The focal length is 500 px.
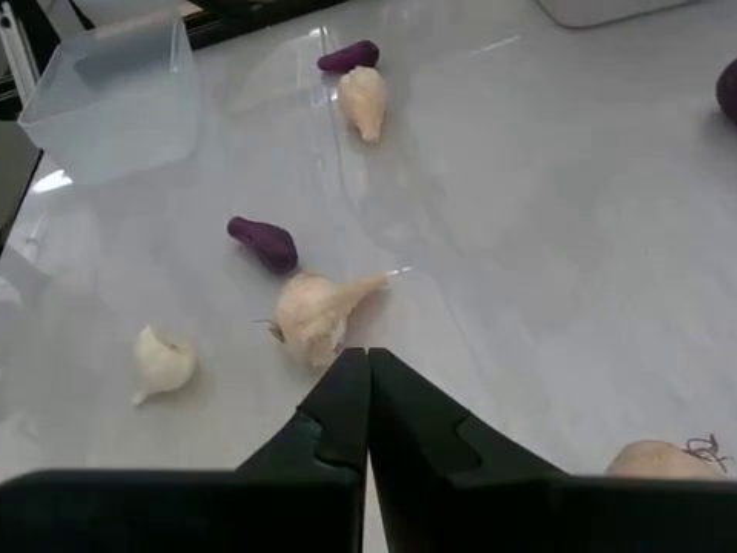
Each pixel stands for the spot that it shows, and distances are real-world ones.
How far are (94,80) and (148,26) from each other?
0.08 meters

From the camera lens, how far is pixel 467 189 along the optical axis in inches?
12.69

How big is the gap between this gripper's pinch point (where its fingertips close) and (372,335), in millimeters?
152

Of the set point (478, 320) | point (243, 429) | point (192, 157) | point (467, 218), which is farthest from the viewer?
point (192, 157)

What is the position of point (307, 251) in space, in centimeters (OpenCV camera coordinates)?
(-3.9, -1.6, 31.0)

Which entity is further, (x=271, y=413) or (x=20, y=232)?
(x=20, y=232)

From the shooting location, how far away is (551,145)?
33.6 centimetres

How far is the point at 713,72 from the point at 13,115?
27.05 inches

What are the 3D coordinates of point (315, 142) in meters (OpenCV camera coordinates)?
(-0.043, -0.105, 0.388)

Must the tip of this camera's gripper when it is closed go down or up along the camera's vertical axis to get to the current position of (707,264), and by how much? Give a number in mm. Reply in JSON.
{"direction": "up", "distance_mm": 24}

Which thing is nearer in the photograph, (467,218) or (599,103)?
(467,218)

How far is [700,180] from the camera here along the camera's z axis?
29.4 centimetres

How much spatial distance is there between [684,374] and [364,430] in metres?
0.21

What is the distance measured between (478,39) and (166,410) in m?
0.40

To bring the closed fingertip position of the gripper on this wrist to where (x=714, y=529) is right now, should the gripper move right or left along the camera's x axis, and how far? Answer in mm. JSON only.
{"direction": "right", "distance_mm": 25}

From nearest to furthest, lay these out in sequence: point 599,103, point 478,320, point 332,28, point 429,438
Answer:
point 429,438 → point 478,320 → point 599,103 → point 332,28

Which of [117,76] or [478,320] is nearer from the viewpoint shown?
[478,320]

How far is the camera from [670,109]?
33.9cm

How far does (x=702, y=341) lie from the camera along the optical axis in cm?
23.1

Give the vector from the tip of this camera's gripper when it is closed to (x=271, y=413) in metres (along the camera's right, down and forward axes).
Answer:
(-0.048, 0.048, 0.130)

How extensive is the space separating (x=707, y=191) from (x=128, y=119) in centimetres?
38.7

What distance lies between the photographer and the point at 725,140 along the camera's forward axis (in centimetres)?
31.2

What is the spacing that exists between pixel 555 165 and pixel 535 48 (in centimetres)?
15.3

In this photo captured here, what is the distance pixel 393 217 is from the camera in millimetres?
317

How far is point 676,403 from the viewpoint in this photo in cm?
21.5

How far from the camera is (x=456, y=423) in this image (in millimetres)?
71

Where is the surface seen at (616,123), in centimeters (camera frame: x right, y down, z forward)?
(16.1, -10.0, 34.0)
